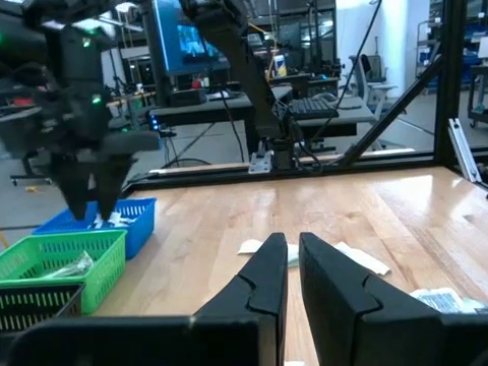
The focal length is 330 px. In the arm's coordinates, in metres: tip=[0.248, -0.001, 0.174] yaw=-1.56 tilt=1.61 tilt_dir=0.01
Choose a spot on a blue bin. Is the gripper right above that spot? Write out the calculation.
Blue bin: pixel (139, 229)
Going straight down, the gripper lands: below the picture
Offset right in the picture ≈ -0.207 m
Offset up in the picture ≈ 0.352 m
Picture right, in the arm's axes = (cos(yaw), sin(yaw)) = (cos(-1.56), sin(-1.56)) = (0.011, -1.000)
Picture up, in the arm's axes = (-sin(yaw), cos(yaw)) = (1.000, 0.011)
Move = offset right × picture right + offset up × picture up = -0.207 × (0.011, -1.000) + 0.352 × (1.000, 0.011) = (0.350, 0.211) m
New position = tip + move = (0.248, -0.001) + (0.350, 0.211) = (0.598, 0.210) m
Distance to move = √(0.350² + 0.211²) = 0.409 m
Lined up (within 0.02 m)? 0.409 ≥ 0.02, so no
